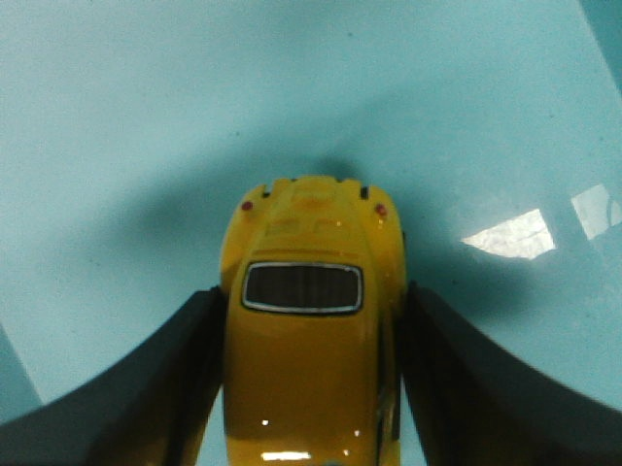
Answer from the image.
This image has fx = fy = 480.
can see the yellow beetle = yes
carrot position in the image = not in frame
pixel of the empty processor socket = not in the image
larger camera distance the surface at x=322, y=72 or the surface at x=535, y=372 = the surface at x=322, y=72
